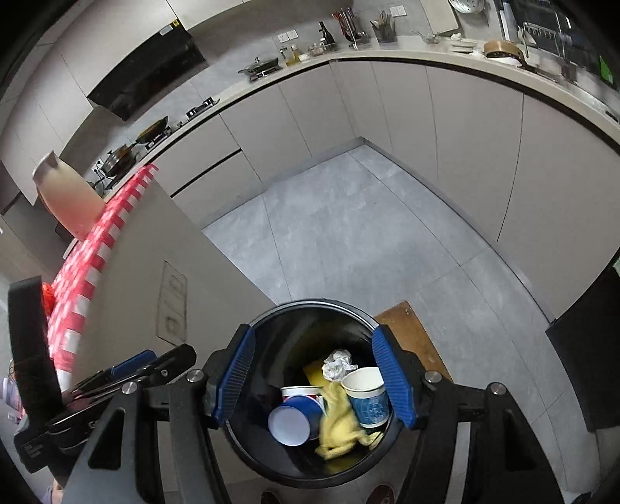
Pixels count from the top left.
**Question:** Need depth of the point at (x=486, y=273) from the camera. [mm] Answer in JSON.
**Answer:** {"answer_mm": 855}

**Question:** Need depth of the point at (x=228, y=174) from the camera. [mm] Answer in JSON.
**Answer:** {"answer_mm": 1620}

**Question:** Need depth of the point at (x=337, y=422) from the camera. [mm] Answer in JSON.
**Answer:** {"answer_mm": 290}

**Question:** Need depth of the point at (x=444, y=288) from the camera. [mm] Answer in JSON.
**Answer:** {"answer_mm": 909}

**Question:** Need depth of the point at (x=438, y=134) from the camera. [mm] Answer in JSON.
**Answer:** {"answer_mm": 821}

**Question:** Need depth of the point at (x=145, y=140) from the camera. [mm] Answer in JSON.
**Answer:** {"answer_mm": 1335}

